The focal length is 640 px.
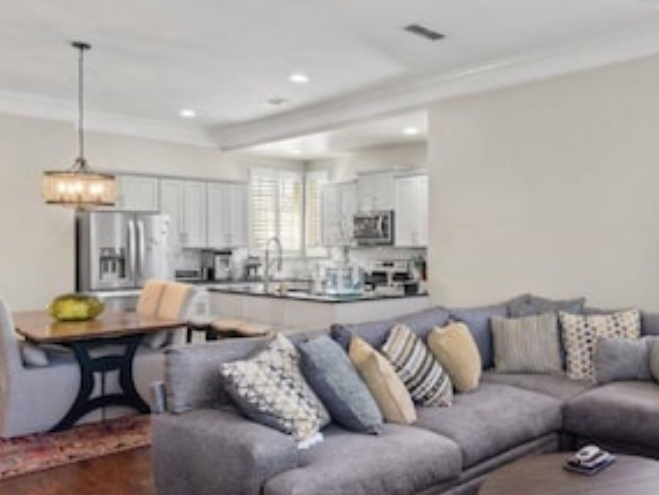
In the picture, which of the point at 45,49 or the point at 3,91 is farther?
the point at 3,91

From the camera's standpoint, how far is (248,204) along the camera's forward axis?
9.18 metres

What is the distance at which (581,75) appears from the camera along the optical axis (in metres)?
4.71

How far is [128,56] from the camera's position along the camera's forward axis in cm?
583

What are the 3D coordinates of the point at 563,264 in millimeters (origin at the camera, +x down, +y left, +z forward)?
(134, -1874, 4808)

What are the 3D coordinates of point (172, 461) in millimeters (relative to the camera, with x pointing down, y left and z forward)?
(937, 640, 2973)

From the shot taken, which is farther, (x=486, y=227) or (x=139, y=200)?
(x=139, y=200)

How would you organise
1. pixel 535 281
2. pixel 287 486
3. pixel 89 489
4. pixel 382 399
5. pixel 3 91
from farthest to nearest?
1. pixel 3 91
2. pixel 535 281
3. pixel 89 489
4. pixel 382 399
5. pixel 287 486

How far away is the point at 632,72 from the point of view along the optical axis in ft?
14.3

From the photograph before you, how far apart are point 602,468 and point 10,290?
6.75m

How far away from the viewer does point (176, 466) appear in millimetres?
2941

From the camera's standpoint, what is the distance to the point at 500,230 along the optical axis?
17.7 feet

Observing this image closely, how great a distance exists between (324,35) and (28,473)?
3.47 metres

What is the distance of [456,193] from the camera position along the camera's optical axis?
5.82 metres

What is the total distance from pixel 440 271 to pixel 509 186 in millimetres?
1160

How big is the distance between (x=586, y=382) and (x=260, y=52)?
3661mm

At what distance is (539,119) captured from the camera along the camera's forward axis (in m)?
5.02

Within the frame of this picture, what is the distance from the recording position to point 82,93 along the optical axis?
6.92 metres

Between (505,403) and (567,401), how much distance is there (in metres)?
0.42

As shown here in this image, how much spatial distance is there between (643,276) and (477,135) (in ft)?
6.74

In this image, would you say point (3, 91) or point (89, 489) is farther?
point (3, 91)

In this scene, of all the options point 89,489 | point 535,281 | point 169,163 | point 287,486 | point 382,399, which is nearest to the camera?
point 287,486

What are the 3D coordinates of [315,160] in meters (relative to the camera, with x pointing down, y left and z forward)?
(-1.25, 0.09, 9.73)
